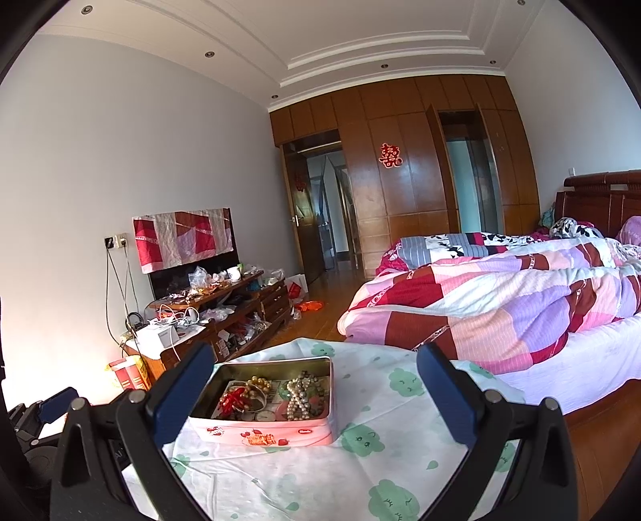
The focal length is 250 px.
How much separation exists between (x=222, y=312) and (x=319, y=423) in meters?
1.366

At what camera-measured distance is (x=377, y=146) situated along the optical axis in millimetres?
2714

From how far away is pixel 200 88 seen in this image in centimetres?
177.1

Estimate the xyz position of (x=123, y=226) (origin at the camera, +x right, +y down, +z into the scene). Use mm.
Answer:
(-1236, -315, 1226)

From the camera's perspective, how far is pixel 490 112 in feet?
6.234

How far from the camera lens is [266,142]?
294.5 cm

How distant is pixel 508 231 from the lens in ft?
7.234

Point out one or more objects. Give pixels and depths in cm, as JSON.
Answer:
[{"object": "tin", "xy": [267, 401], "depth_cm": 35.0}, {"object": "pink quilt", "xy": [501, 297], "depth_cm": 53.0}]

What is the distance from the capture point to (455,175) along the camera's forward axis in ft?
9.734

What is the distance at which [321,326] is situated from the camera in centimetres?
209.6

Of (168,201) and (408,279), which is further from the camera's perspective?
(168,201)

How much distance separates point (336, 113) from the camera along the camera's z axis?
274.6 cm

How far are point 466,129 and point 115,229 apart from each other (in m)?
4.143

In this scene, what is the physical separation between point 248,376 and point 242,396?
7.8cm

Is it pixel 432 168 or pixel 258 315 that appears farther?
pixel 432 168

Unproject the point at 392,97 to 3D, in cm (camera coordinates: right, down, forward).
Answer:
(101.2, -225.5, 241.8)

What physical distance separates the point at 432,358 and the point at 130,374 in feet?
4.871

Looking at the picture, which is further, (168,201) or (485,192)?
(485,192)
